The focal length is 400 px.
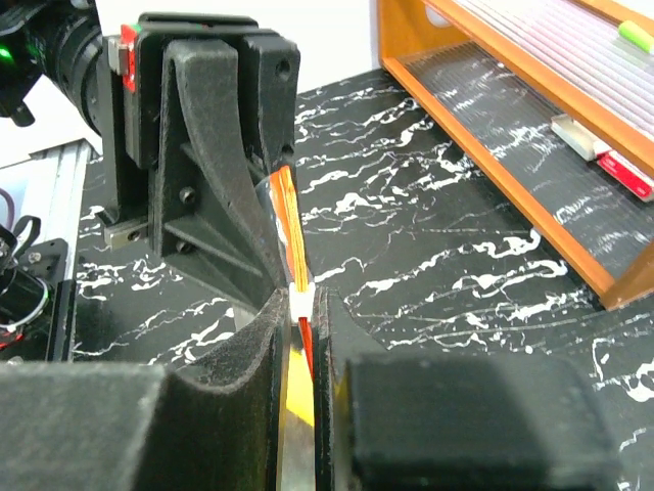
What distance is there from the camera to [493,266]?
43.0 centimetres

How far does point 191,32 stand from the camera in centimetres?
13.0

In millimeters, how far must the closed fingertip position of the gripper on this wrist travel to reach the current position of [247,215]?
37

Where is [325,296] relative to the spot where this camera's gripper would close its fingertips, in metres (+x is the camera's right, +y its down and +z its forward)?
(0.007, -0.002, -0.020)

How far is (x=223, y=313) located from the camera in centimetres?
44.1

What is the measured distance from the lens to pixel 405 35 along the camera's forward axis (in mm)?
618

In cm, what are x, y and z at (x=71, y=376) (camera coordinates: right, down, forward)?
(-2.1, 1.1, 3.3)

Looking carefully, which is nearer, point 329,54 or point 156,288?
point 156,288

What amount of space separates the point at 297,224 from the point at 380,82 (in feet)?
1.813

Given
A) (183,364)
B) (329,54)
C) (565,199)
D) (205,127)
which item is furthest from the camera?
(329,54)

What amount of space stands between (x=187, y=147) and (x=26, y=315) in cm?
43.3

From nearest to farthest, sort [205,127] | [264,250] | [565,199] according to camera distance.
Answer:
1. [205,127]
2. [264,250]
3. [565,199]

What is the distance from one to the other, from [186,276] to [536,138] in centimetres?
50.8

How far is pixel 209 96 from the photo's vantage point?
0.133 meters

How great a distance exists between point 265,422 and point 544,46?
441 millimetres

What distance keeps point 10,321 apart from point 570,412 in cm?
56.1

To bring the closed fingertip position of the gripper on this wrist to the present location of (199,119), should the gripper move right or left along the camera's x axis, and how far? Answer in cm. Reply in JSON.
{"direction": "left", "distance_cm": 3.5}

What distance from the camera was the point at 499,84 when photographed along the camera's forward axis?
601 millimetres

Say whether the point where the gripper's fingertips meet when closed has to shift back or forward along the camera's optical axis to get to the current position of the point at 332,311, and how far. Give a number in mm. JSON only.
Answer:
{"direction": "back", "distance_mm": 37}

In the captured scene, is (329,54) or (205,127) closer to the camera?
(205,127)

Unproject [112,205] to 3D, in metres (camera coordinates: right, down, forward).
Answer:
(-0.093, -0.019, 0.172)

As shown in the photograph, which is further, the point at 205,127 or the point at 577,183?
the point at 577,183

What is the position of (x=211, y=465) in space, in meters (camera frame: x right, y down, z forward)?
(-0.016, 0.029, 0.053)

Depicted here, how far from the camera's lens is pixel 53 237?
0.546m

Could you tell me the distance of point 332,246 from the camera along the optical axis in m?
0.473

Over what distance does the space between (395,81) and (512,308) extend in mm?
414

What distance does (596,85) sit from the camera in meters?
0.342
